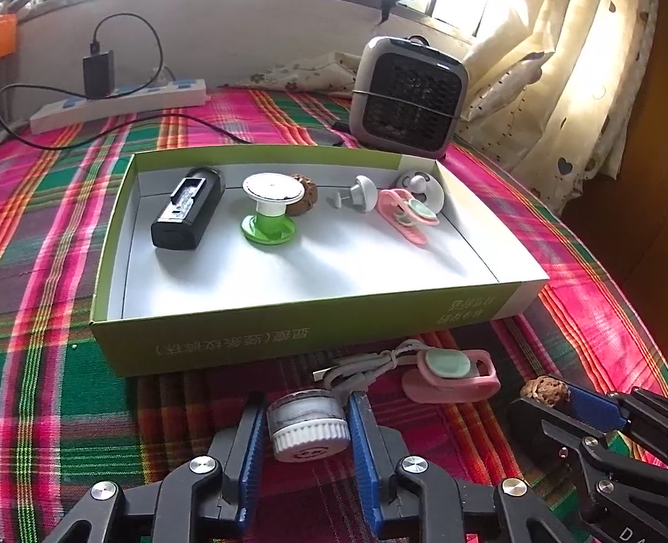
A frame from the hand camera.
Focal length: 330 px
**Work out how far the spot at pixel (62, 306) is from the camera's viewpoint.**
0.128 meters.

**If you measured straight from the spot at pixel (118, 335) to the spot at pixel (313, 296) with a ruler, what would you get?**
0.098 meters.

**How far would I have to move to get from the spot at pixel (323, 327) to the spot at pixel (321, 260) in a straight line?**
0.067 meters.

